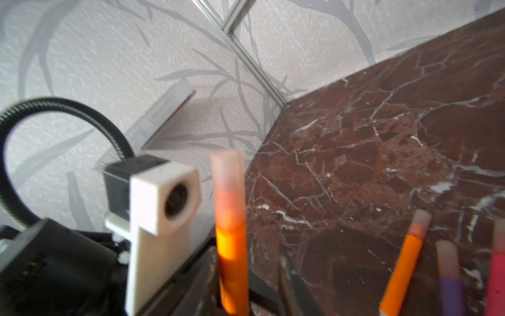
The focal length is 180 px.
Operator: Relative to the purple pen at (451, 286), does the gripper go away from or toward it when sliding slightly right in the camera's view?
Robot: toward
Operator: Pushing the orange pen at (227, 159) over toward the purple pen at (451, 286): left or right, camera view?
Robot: right
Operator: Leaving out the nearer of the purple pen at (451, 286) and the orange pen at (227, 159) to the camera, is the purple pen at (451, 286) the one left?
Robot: yes
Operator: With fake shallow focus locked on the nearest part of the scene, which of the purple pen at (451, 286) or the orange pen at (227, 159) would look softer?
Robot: the purple pen
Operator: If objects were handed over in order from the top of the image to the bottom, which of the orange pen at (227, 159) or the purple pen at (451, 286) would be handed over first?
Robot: the orange pen
